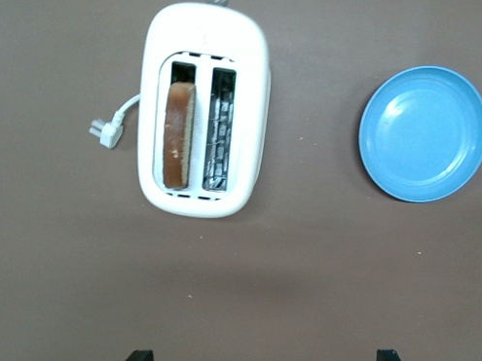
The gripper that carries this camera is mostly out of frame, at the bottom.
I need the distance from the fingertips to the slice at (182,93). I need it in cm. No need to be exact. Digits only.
27
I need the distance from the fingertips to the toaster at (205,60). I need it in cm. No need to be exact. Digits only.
32
